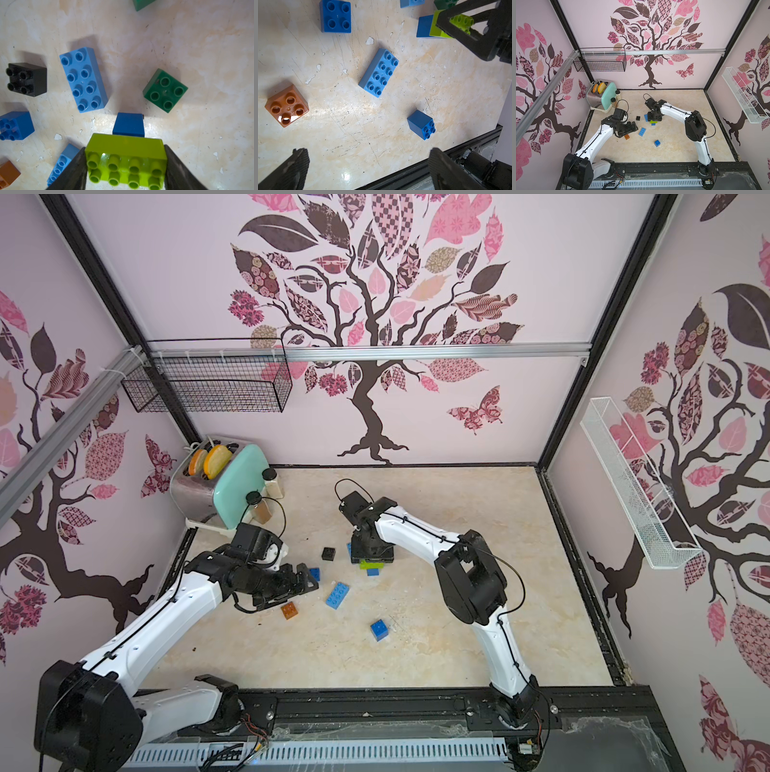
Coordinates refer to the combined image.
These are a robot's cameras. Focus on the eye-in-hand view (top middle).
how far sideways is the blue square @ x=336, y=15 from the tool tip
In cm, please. 3 cm left.
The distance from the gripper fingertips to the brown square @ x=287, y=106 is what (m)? 0.10 m.
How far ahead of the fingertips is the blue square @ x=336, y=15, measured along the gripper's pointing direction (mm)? 98 mm.
